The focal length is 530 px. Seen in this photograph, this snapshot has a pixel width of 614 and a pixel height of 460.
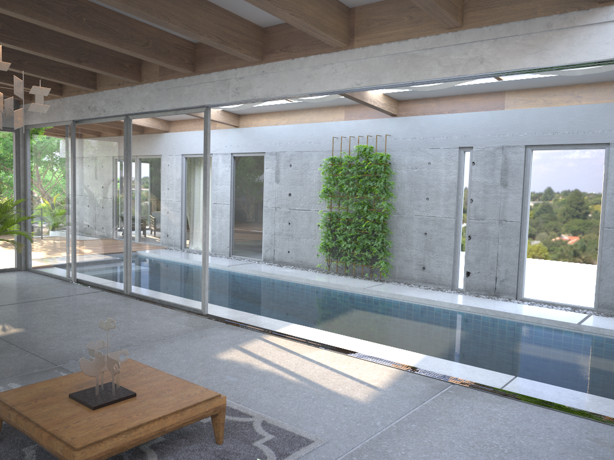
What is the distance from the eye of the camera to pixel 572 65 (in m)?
4.10

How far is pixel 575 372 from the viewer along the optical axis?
5383 mm

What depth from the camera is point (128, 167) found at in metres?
8.03

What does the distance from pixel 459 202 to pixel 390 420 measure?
5.83 meters

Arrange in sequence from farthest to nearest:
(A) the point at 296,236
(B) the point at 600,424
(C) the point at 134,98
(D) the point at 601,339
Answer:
(A) the point at 296,236
(C) the point at 134,98
(D) the point at 601,339
(B) the point at 600,424

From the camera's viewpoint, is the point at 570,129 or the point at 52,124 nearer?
the point at 570,129

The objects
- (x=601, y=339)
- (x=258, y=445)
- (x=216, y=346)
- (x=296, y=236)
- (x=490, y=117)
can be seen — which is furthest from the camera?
(x=296, y=236)

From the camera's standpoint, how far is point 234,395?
4393 millimetres

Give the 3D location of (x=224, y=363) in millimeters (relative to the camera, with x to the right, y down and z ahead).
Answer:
(-803, 1300, 5181)

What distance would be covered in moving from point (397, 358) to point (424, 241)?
14.3ft

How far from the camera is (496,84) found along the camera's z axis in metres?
8.28

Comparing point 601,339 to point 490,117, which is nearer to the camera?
point 601,339

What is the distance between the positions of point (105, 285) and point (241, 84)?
14.1 feet

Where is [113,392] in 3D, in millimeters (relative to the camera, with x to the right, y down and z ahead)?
(-1232, 1033, 3388)

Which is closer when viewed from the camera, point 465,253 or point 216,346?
point 216,346

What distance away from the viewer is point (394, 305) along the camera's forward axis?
27.1ft

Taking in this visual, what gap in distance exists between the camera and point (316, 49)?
5.52 meters

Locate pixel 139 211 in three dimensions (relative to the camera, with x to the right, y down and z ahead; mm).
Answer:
(-2497, -281, 7923)

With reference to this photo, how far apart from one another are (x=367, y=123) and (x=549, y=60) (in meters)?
6.13

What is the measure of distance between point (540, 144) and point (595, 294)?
2416 millimetres

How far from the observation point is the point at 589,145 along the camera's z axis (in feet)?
25.7

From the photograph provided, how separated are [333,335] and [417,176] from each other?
430 cm

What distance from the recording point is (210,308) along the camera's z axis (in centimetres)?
749
